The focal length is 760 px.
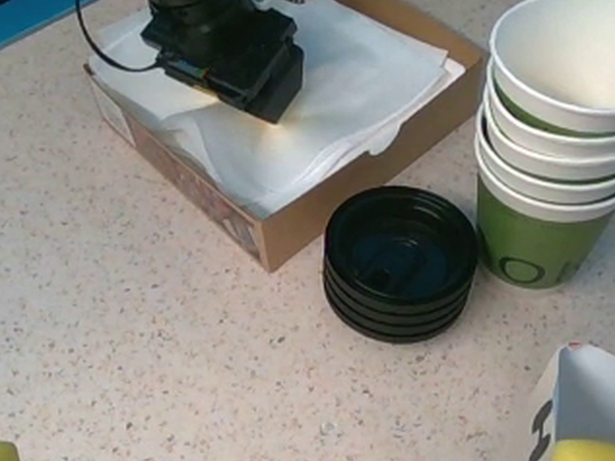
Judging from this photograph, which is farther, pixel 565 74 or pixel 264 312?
pixel 264 312

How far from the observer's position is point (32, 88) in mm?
630

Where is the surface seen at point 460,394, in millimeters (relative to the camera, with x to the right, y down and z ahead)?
(89, 95, 452)

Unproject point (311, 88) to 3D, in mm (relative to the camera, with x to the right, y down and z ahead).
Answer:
(3, -108, 569)

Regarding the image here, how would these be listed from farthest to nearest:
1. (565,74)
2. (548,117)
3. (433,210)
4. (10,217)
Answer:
(10,217)
(433,210)
(565,74)
(548,117)

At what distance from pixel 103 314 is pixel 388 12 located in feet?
1.036

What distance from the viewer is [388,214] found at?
0.478 meters

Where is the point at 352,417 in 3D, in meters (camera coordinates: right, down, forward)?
(0.025, 0.108, 0.447)

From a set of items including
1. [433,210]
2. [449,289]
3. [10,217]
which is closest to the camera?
[449,289]

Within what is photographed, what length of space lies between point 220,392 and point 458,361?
14.5 centimetres

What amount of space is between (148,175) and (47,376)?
0.168 meters

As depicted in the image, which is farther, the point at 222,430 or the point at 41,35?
the point at 41,35

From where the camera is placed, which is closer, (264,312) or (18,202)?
(264,312)

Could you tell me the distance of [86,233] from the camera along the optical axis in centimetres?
53.7

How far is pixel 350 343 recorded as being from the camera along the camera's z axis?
1.560 feet

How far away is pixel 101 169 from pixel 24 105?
0.110 metres

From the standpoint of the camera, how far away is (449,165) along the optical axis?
0.554 m

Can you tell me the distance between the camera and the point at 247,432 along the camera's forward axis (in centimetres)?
44.5

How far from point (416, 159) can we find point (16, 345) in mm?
304

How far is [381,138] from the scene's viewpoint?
513 mm

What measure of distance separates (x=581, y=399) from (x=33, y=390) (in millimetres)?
375

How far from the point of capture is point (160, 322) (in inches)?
19.31

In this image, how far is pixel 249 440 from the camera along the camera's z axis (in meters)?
0.442
